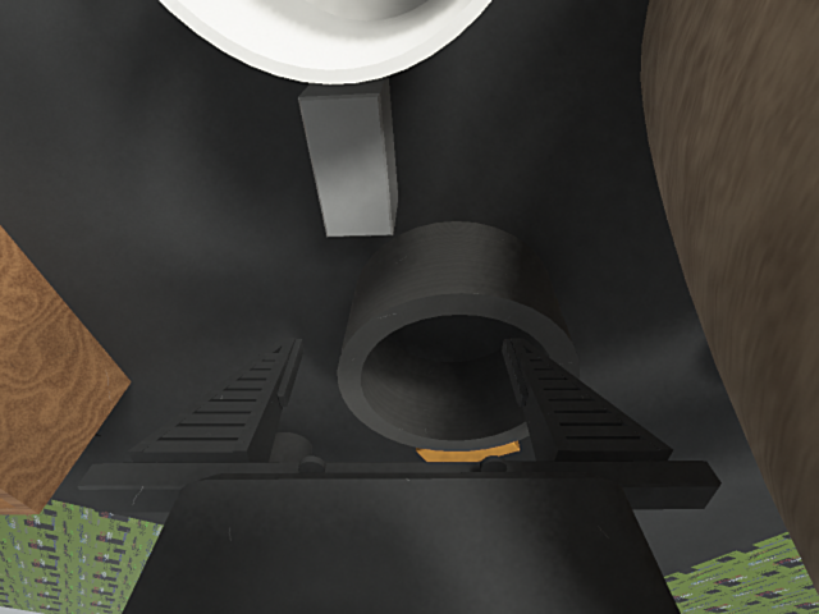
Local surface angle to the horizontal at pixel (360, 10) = 0°
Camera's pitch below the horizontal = 50°
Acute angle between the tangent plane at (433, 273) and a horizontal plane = 90°
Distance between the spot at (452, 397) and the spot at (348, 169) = 125 millimeters
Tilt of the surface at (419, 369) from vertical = 0°
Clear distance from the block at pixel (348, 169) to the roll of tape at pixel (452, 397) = 15 millimeters
